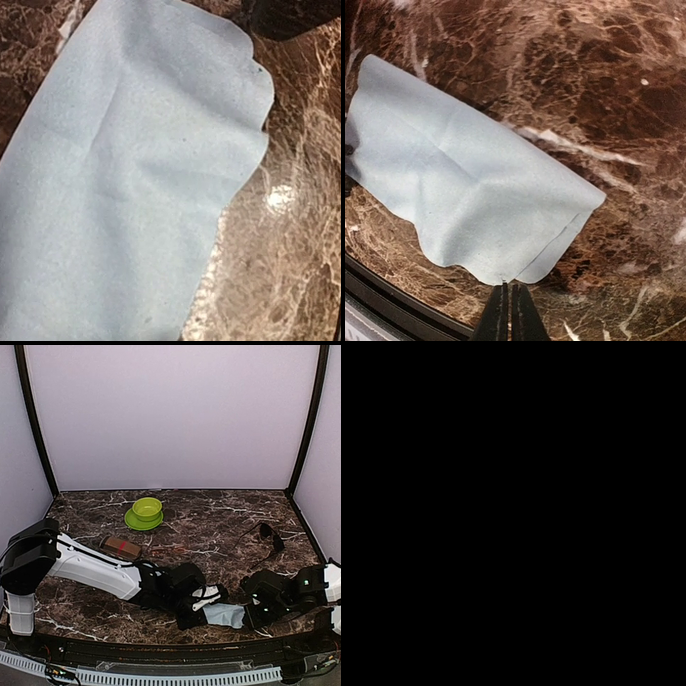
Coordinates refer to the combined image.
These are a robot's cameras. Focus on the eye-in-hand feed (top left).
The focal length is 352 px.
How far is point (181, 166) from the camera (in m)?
0.106
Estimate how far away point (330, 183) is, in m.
0.117
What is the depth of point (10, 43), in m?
0.111
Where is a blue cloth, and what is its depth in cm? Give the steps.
Position in the image: (123, 185)
Edge pixels: (12, 138), (216, 232)
Apparent size = sqrt((216 - 12)^2 + (232 - 138)^2) = 225 px
Actual size: about 7.0 cm
Depth = focal length * actual size / apparent size = 352 * 7.0 / 225 = 11.0 cm
